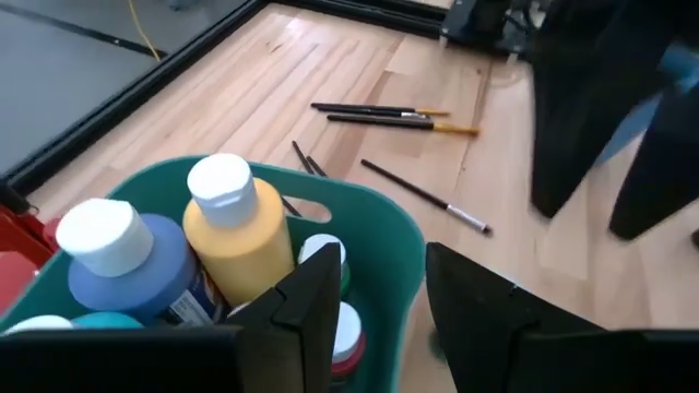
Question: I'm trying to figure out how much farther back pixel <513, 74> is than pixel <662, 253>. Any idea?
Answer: approximately 6.9 inches

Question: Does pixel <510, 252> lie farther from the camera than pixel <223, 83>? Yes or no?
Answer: no

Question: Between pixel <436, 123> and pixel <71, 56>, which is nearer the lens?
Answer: pixel <436, 123>

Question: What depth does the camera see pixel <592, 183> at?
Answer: approximately 15.2 inches

